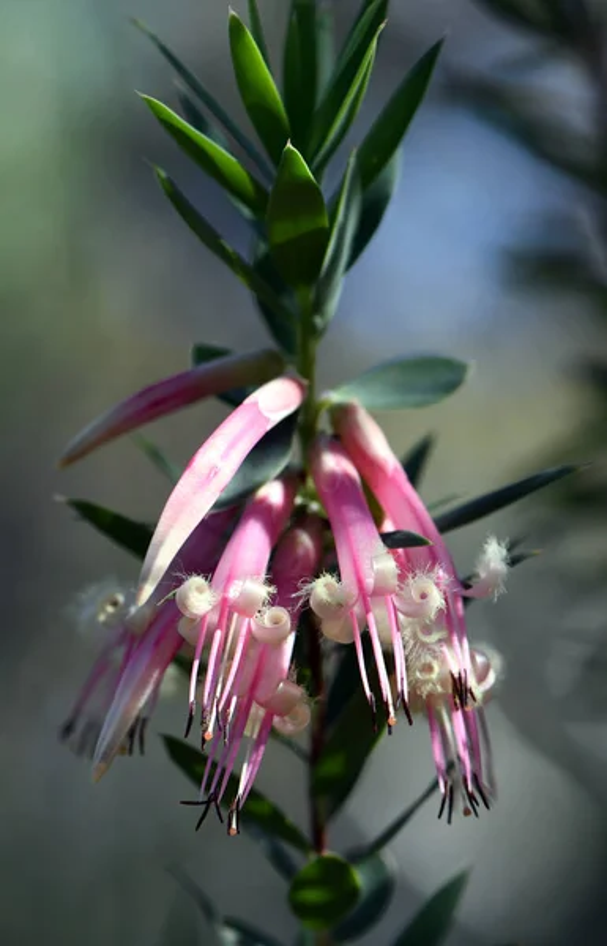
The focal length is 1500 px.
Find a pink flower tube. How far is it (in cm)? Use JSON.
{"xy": [431, 631], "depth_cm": 14.3}
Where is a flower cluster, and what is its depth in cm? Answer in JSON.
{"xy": [268, 593], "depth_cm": 14.2}
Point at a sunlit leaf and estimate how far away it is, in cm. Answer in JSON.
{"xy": [338, 248], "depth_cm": 15.2}
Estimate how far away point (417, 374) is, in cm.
15.8
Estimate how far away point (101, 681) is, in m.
0.161
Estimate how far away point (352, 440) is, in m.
0.152
